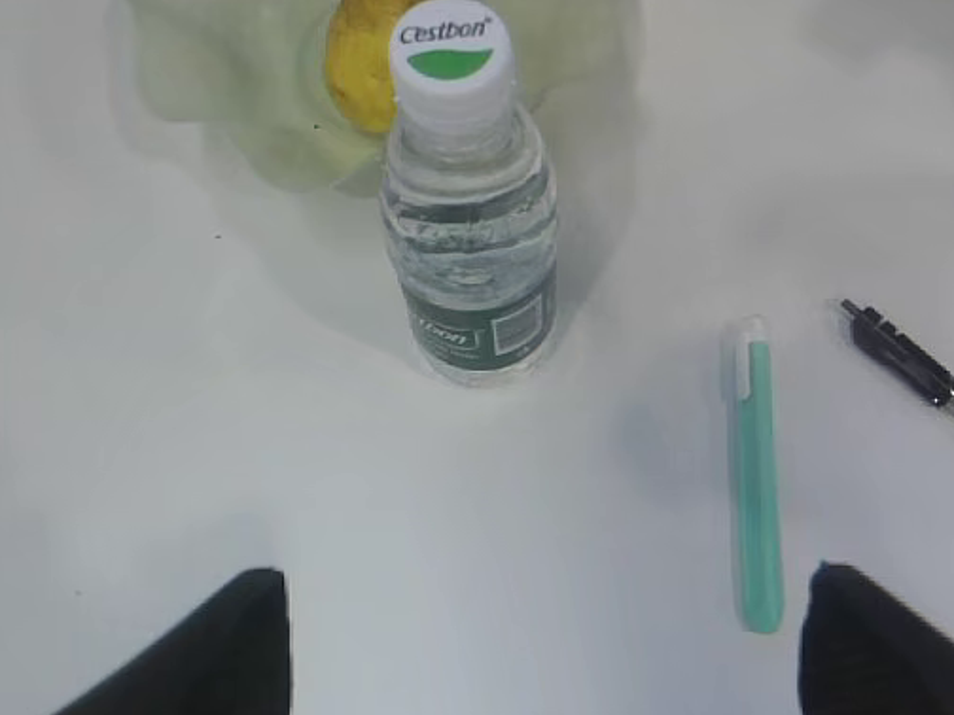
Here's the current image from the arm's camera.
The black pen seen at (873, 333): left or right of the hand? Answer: Right.
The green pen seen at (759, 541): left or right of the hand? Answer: Right.
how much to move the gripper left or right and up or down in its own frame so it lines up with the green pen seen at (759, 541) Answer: Right by 3.4 in / down by 4.4 in.
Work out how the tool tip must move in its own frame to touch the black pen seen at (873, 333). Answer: Right by 5.5 in / down by 1.8 in / forward by 10.7 in.
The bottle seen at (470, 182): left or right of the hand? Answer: Left.
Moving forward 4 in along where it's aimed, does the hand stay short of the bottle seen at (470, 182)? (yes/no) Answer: Yes.
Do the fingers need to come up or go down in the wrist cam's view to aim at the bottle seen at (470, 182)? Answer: Up.
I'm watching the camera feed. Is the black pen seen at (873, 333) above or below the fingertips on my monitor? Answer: Above.
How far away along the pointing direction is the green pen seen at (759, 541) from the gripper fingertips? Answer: Around 8.4 in.
